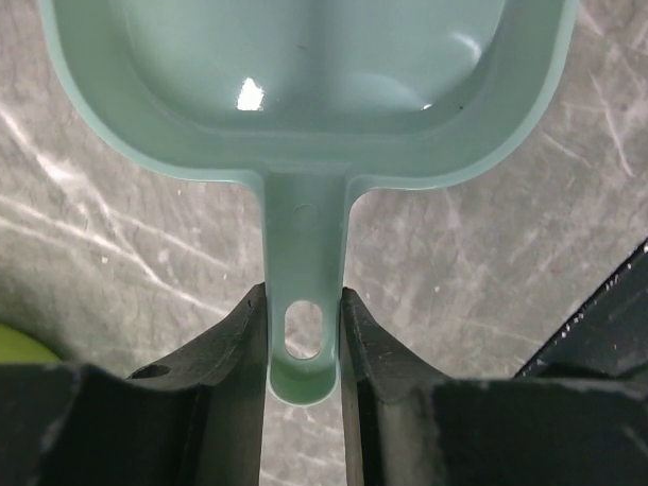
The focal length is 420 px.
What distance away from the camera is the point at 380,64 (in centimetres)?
13.7

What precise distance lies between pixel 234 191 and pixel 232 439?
0.12m

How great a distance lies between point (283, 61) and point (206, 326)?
0.15 m

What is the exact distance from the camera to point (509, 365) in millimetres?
253

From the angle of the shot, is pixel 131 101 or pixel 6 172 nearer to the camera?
pixel 131 101

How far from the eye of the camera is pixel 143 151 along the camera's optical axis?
119 mm

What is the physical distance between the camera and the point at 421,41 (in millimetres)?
134

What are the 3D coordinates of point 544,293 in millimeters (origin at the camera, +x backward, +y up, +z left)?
(-217, -27, -116)

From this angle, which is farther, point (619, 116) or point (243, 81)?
point (619, 116)

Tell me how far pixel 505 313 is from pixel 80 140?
0.22 meters

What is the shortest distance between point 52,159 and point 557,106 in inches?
7.98

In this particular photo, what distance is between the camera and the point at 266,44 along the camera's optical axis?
0.13 metres

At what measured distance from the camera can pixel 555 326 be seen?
23.2cm

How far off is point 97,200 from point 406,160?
13.5cm

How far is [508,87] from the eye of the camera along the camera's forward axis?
126 millimetres

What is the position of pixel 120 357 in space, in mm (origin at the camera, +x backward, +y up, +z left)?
(-243, -67, 120)

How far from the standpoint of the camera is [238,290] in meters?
0.21

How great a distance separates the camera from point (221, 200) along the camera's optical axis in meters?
0.18

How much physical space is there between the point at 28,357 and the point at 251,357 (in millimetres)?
181

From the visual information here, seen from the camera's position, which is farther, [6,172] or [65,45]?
[6,172]

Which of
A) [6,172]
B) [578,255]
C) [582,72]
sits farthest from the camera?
[578,255]

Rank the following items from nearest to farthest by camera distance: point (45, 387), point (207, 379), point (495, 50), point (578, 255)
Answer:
1. point (45, 387)
2. point (207, 379)
3. point (495, 50)
4. point (578, 255)

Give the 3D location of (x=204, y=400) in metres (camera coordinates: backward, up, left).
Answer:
(-0.062, -0.024, 0.018)
